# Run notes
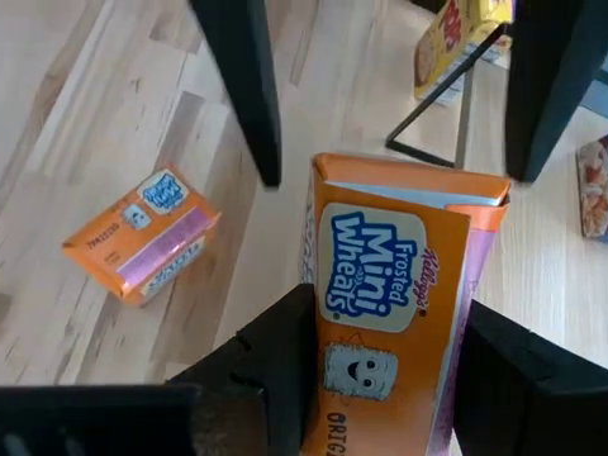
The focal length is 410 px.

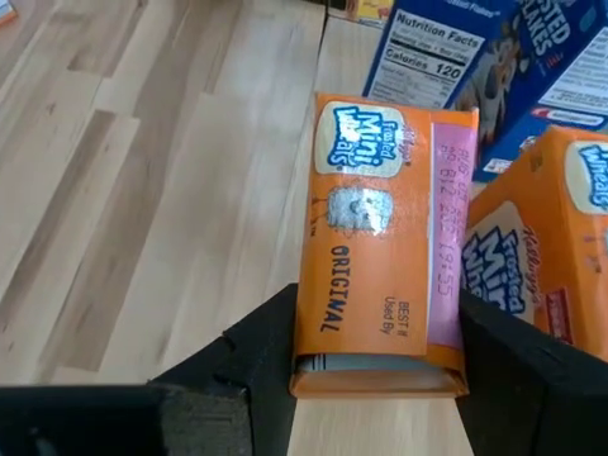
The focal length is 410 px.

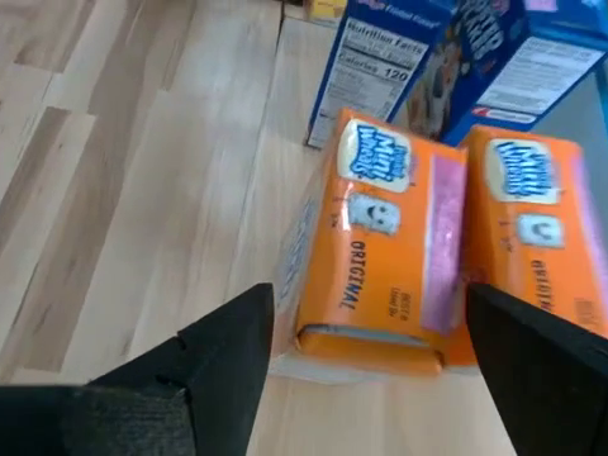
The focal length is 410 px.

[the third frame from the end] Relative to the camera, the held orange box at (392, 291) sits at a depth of 7.5 centimetres.
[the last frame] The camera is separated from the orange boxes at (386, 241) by 10.6 centimetres.
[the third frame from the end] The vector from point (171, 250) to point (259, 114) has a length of 14.7 centimetres.
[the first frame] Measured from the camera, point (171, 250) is 22.9 centimetres away.
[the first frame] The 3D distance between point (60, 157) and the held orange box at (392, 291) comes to 34.6 centimetres.
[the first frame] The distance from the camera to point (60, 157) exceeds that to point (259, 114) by 24.1 centimetres.
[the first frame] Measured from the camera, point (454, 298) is 7.4 centimetres away.
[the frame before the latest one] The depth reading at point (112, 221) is 37.0 centimetres.
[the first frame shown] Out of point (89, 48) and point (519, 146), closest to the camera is point (519, 146).
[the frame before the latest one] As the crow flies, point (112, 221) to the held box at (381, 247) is 33.8 centimetres.
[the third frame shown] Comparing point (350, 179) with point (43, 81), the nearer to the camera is point (350, 179).
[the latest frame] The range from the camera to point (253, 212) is 23.8 centimetres.
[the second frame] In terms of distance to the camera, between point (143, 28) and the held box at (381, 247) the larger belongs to point (143, 28).
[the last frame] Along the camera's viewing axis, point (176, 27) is 46.9 centimetres out.
